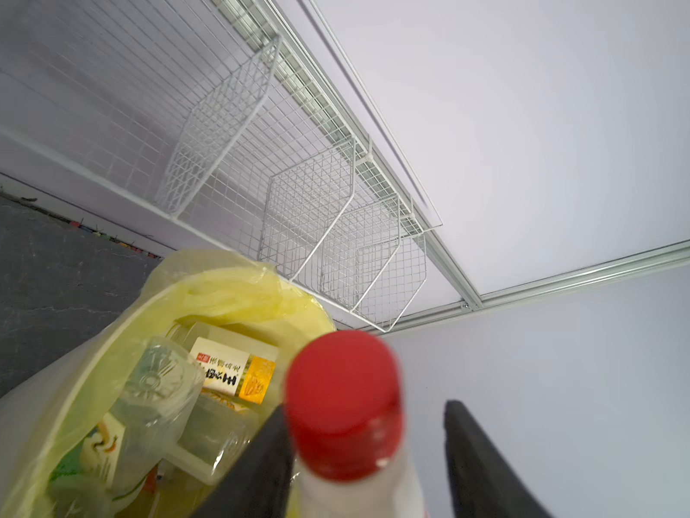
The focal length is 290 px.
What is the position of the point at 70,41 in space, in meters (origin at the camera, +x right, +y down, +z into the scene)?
(-0.248, -0.185, 0.281)

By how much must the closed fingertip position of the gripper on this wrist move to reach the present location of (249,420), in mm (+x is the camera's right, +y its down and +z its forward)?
(-105, 110, 224)

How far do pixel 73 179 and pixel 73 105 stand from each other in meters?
0.12

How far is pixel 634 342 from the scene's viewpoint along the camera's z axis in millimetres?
578

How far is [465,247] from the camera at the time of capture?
0.58 m

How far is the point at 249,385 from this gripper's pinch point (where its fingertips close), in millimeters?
247

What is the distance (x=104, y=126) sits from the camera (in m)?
0.35

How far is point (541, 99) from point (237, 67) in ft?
1.10

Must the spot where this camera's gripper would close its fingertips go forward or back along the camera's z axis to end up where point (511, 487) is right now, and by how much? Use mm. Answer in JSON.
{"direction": "back", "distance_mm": 36}

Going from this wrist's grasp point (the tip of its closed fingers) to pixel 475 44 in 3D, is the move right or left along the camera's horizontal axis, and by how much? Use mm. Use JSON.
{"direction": "right", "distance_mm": 124}

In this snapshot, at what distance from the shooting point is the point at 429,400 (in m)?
0.78

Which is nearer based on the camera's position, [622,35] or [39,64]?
[622,35]

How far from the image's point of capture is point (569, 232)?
532 millimetres

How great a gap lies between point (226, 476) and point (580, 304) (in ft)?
2.76

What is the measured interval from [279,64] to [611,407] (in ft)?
2.69

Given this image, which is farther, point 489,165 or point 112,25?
point 489,165

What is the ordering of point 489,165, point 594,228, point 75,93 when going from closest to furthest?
point 75,93 → point 489,165 → point 594,228

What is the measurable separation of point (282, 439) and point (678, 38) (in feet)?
1.52

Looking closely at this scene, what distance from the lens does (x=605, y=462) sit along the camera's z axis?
0.54 meters

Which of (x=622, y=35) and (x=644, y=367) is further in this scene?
(x=644, y=367)

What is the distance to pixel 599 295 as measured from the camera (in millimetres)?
644

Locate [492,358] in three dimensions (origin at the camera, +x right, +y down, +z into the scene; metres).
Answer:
(0.385, 0.241, 0.733)

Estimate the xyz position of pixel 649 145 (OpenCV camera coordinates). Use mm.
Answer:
(417, -146, 366)

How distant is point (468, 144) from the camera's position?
375mm

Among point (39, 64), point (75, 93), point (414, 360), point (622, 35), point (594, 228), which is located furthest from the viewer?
point (414, 360)

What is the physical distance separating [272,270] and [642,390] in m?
0.76

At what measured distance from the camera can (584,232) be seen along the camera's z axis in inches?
21.04
